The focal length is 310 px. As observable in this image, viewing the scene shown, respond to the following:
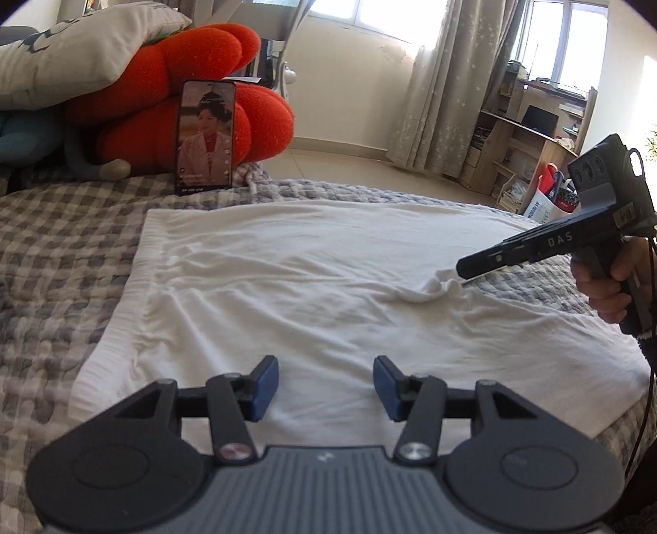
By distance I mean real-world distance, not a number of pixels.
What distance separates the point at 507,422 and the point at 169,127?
467mm

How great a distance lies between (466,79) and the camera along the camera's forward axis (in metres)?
1.79

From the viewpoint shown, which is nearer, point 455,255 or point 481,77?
point 455,255

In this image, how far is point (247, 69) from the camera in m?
0.78

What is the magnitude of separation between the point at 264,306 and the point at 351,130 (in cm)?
235.4

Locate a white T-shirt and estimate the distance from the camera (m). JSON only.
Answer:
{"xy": [328, 263], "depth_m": 0.264}

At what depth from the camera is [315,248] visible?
0.28m

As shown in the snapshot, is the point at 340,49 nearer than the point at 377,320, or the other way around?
the point at 377,320

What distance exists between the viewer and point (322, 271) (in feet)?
0.82

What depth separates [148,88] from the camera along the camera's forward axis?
0.31 metres

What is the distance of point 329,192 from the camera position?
397 millimetres

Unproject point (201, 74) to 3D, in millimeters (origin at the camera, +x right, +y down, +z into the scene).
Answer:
(-177, -312, 340)

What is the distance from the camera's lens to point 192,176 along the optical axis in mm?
344

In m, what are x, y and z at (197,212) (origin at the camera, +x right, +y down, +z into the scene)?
(-0.128, -0.078, 0.285)

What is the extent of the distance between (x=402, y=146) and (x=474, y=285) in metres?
2.17

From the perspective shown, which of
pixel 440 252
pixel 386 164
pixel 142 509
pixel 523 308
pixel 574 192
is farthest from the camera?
pixel 386 164

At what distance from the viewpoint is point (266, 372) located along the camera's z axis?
0.12m

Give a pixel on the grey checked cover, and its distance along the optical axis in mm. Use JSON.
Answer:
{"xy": [61, 267], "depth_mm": 210}

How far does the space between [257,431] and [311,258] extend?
15.9 cm
